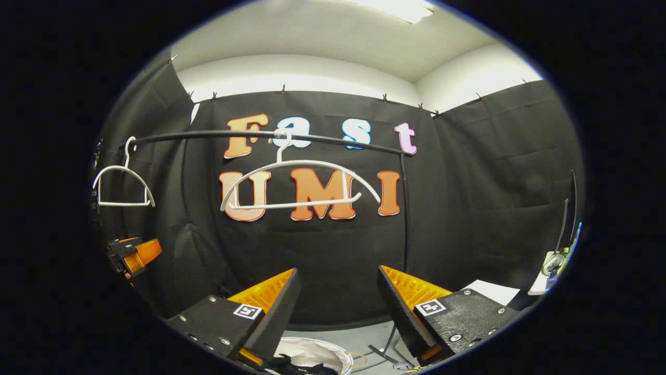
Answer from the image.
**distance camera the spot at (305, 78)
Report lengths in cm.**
155.9 centimeters

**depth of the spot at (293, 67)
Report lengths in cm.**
147.0 centimeters

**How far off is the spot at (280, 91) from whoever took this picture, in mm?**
1026 millimeters

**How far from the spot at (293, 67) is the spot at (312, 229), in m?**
2.085 meters

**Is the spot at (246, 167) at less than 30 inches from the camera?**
No

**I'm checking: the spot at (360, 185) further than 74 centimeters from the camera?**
Yes

